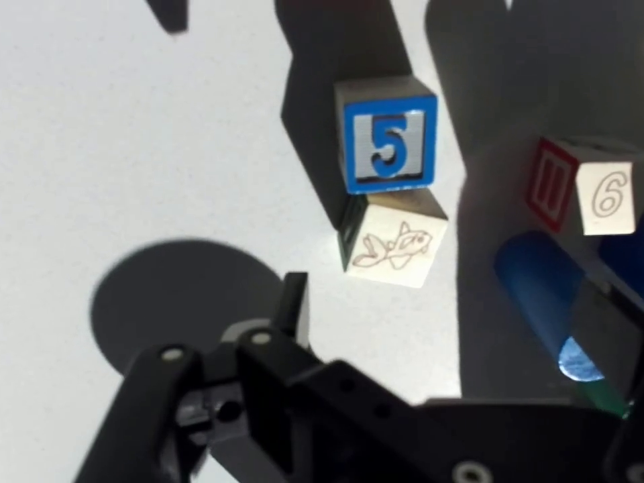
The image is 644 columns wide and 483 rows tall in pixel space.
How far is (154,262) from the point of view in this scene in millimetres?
202

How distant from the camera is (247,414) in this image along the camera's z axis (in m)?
0.117

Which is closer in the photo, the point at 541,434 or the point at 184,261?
the point at 541,434

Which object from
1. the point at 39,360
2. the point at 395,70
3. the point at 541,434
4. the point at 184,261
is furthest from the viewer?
the point at 39,360

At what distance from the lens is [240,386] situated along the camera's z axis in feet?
0.373

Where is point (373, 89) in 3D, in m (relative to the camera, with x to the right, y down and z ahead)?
(0.017, -0.049, 0.157)

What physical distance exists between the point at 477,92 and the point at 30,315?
0.200m

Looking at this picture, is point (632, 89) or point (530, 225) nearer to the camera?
point (632, 89)

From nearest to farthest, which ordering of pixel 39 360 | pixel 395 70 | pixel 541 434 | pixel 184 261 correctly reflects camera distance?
1. pixel 541 434
2. pixel 395 70
3. pixel 184 261
4. pixel 39 360

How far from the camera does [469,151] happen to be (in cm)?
18.8

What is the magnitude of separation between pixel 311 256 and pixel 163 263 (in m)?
0.060

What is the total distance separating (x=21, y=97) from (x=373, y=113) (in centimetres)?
11.6

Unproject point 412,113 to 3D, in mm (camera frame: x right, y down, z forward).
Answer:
(28, -39, 149)

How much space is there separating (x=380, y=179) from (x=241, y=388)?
0.260 feet

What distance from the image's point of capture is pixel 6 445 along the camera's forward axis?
0.814 feet

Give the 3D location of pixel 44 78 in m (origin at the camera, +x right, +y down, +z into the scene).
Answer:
(-0.090, -0.053, 0.165)

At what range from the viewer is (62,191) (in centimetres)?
18.5

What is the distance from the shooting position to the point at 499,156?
0.190 metres

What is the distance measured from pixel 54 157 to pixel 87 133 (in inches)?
0.62

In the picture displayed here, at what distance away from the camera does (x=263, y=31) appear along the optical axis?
0.162 metres

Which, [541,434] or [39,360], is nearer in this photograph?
[541,434]

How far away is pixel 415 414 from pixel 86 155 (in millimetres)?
150

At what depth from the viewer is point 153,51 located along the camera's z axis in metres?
0.163
